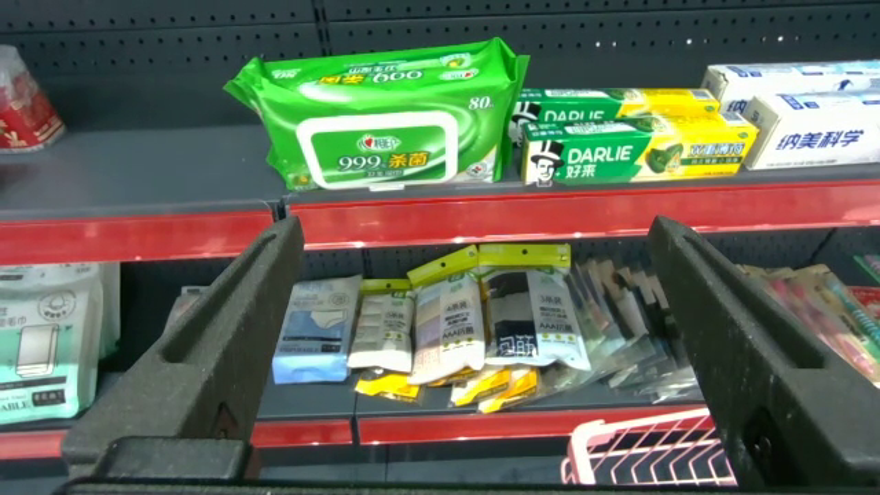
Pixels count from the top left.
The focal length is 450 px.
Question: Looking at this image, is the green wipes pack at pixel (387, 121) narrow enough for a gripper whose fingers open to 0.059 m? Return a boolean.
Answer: false

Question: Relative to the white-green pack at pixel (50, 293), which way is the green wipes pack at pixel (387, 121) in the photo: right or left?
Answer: right

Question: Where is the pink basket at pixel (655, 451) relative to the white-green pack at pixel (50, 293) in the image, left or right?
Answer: right

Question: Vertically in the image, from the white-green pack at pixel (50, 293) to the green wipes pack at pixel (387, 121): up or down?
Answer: up

